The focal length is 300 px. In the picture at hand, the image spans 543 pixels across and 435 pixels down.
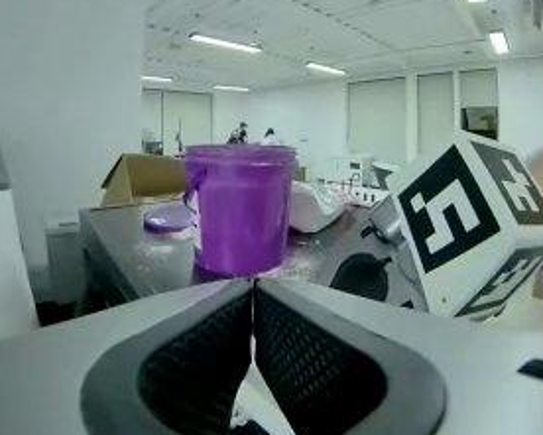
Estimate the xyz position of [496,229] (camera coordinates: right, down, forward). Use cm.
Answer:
(9.7, 1.0, 11.7)

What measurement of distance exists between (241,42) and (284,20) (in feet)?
2.370

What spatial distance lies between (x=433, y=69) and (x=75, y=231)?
5.080 m

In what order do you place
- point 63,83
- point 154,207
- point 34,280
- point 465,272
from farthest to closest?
point 34,280, point 63,83, point 154,207, point 465,272

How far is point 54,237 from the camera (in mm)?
951

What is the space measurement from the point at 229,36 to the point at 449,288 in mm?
4108

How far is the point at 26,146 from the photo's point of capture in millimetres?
1124

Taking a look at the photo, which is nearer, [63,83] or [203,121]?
[63,83]

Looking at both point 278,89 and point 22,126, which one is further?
point 278,89

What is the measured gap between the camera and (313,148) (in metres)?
4.764

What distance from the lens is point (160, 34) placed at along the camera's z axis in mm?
3235

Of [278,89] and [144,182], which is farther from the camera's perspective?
[278,89]

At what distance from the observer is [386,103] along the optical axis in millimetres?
4337

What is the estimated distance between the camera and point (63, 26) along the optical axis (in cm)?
104.2

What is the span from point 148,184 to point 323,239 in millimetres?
909

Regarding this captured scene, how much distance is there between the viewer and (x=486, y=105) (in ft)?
12.652

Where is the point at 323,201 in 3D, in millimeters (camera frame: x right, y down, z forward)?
(97, -27, 554)

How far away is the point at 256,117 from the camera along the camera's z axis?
15.775 feet

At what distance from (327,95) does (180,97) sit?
241.5 cm

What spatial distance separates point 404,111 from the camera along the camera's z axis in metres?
4.253

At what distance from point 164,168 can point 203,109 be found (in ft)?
12.274

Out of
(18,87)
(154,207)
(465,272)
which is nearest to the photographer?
(465,272)

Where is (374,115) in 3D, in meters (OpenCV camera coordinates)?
(1.701, -1.584, 4.483)
